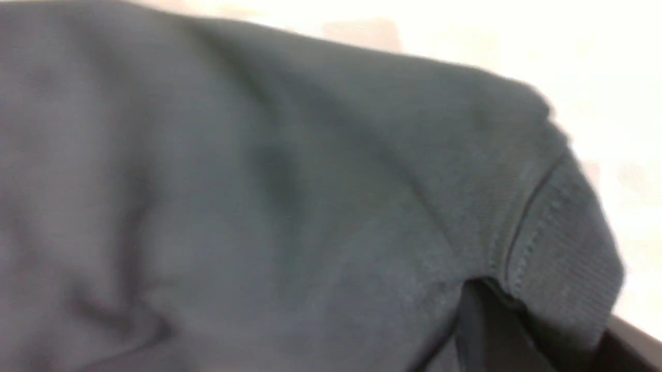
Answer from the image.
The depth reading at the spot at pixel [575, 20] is 21.7 centimeters.
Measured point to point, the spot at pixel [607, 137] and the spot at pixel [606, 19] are 5.5 centimeters apart.
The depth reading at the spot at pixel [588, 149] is 22.9 centimeters.
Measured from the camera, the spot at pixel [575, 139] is 22.8 centimeters away.
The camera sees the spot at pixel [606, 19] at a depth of 21.6 centimeters.
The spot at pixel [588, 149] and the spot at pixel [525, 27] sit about 6.6 centimeters from each other.
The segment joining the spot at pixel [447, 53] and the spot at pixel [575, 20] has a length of 6.0 centimeters.
